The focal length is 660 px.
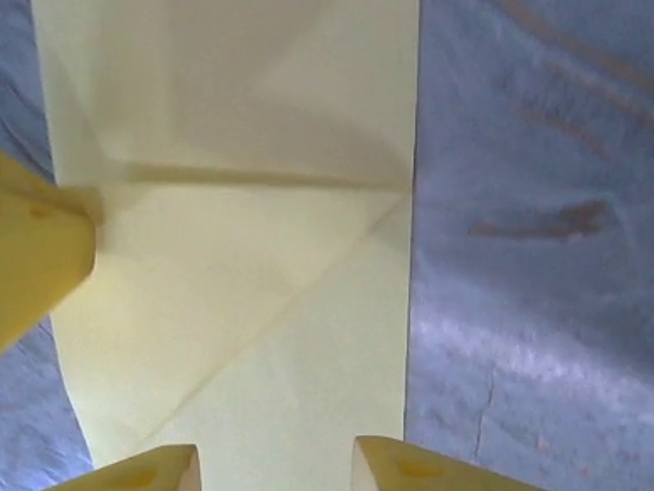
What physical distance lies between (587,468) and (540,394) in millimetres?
15

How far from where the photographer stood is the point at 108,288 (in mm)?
174

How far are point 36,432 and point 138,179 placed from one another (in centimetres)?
10.5

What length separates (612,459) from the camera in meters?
0.122

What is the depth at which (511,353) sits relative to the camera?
12.5 cm

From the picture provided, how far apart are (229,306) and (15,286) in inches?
1.89

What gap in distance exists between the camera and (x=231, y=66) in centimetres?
13.8

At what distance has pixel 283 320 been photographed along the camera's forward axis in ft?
0.488

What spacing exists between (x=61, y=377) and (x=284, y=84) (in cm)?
12.0

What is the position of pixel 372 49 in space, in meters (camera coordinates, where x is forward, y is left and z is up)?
(0.122, -0.008, 0.037)

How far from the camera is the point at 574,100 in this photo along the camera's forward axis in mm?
109

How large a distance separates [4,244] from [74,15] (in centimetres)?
6.4

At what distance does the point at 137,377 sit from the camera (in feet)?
0.583

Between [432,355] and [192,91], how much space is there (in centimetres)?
7.7

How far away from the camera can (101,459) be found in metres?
0.195

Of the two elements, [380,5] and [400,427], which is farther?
[400,427]

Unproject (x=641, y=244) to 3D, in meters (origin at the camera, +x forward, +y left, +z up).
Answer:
(0.110, -0.050, 0.000)

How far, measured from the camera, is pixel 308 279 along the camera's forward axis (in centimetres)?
14.3

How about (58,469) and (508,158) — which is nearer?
(508,158)

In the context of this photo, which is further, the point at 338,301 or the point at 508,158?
the point at 338,301

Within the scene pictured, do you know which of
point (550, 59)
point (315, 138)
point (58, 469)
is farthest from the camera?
point (58, 469)

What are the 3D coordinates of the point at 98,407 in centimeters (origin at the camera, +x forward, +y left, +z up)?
(19.0, 6.8, -4.8)

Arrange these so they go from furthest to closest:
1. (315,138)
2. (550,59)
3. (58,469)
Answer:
(58,469), (315,138), (550,59)
